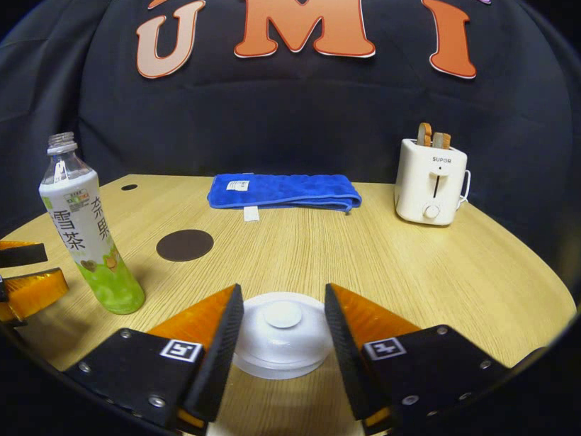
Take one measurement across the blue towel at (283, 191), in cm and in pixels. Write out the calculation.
Physical size ~ 34.8 cm
Edges: (211, 189), (358, 194)
Size in the image = sqrt((358 - 211)**2 + (194 - 189)**2) = 147 px
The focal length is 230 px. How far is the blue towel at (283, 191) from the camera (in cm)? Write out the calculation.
Distance = focal length * physical size / size in the image = 230 * 34.8 / 147 = 54.4 cm
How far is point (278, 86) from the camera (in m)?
0.538
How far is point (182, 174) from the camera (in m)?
0.697
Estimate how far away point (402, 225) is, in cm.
38.8
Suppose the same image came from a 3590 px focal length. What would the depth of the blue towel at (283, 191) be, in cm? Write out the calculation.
Distance = focal length * physical size / size in the image = 3590 * 34.8 / 147 = 849.9 cm
